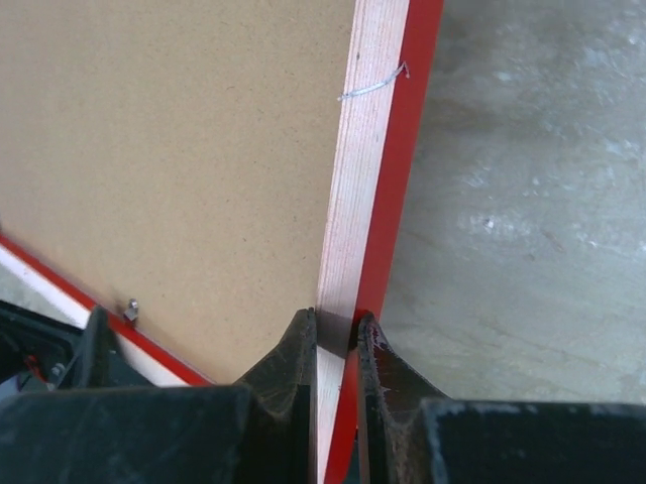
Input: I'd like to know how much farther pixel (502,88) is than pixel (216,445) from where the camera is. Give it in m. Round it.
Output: 0.18
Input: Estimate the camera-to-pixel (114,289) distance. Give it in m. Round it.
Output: 0.25
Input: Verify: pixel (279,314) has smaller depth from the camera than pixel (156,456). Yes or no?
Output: no
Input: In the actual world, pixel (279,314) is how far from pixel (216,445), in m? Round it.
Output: 0.14
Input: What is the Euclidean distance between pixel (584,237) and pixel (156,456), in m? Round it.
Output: 0.24
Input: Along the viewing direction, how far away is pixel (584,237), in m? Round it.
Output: 0.22
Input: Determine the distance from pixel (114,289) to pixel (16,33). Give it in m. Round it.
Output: 0.16
